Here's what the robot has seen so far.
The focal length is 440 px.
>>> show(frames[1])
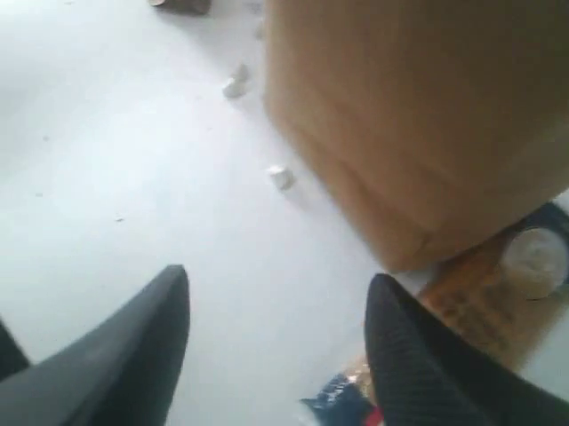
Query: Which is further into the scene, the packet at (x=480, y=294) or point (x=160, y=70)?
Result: I'd go with point (x=160, y=70).
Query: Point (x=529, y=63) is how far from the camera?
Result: The depth is 174 millimetres.
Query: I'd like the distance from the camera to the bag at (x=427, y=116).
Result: About 232 millimetres from the camera.
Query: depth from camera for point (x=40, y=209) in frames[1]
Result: Maybe 382 millimetres.
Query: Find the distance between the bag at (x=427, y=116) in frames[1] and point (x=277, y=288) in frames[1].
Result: 196 millimetres or so.
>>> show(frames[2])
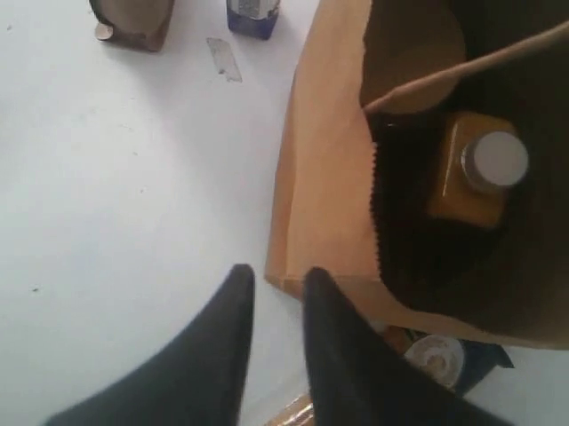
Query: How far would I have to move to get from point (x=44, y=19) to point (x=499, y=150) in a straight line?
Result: It comes to 435 millimetres.
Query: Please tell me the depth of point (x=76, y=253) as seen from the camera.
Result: It's roughly 399 millimetres from the lens.
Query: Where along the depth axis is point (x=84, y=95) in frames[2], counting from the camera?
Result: About 430 millimetres.
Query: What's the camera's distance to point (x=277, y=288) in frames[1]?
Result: I'd say 364 millimetres.
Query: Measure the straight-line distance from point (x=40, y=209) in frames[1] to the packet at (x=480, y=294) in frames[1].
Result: It comes to 375 millimetres.
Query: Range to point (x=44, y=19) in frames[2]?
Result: 443 millimetres.
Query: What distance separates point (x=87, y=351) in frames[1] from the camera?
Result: Roughly 77 millimetres.
